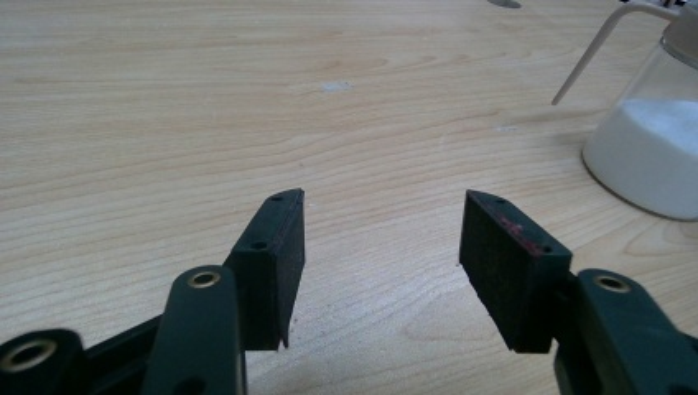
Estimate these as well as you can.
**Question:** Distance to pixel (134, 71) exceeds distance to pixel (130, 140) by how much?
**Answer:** About 5.1 centimeters

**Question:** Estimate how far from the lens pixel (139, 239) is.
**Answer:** About 15.1 centimeters

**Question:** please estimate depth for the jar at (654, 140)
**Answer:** About 18.9 centimeters

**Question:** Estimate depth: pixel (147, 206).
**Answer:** About 16.4 centimeters

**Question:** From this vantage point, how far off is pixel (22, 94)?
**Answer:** About 21.2 centimeters

